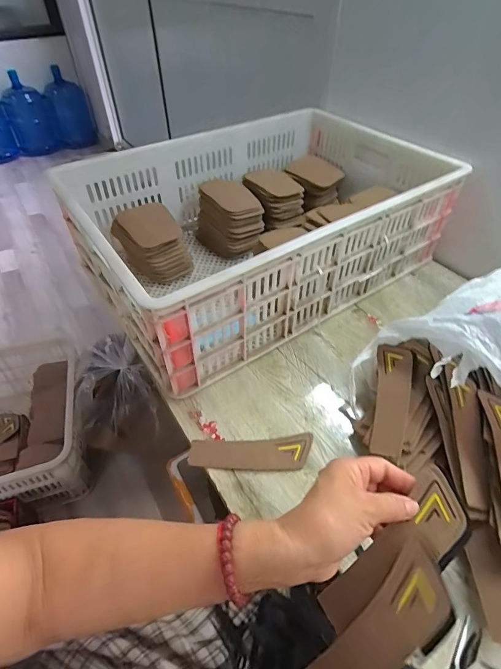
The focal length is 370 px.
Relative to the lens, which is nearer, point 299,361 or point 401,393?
point 401,393

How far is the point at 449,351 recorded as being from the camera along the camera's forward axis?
17.15 inches

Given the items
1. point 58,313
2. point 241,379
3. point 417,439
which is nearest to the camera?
point 417,439

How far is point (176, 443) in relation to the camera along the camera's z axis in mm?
923

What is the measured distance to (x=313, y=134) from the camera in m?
0.89

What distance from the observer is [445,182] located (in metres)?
0.61

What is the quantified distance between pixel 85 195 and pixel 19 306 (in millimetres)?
1168

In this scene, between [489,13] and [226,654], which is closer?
[226,654]

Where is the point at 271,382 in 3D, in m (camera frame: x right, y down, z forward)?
(0.031, 0.071, 0.557)

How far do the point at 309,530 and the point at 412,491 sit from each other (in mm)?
108

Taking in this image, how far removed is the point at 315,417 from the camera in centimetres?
51.2

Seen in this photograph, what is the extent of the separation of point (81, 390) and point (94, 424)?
0.10 meters

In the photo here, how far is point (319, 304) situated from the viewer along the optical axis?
2.034 feet

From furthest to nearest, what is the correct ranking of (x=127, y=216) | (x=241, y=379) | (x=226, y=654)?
1. (x=127, y=216)
2. (x=241, y=379)
3. (x=226, y=654)

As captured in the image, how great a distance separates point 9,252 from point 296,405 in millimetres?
2168

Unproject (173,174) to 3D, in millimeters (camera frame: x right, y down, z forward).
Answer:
(-158, -327, 761)

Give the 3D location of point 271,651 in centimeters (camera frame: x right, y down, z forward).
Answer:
(1.9, 28.5, 33.4)

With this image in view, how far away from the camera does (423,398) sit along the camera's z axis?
45.3cm

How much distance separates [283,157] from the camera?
895 mm

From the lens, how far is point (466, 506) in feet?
1.27

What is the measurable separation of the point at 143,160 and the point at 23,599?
684 millimetres

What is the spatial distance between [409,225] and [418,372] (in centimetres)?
30.0

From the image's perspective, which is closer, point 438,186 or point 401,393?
point 401,393
